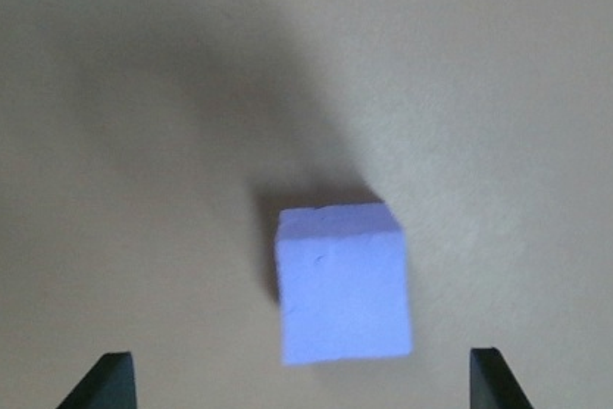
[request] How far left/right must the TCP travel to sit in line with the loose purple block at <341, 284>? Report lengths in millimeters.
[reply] Right: 12 millimeters
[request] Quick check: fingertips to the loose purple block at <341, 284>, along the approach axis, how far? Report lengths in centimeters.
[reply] About 9.3 centimeters
